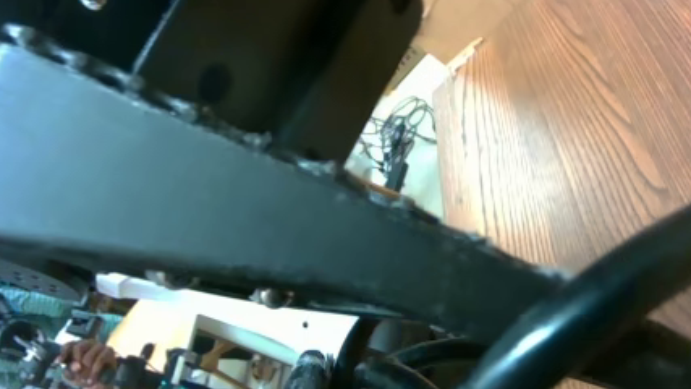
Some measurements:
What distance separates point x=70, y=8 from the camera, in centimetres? 7 cm
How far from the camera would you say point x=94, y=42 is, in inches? 3 in
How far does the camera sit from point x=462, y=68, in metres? 0.88 m
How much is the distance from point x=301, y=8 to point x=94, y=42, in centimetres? 4 cm
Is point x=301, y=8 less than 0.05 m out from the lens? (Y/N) N
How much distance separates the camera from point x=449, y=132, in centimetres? 81 cm
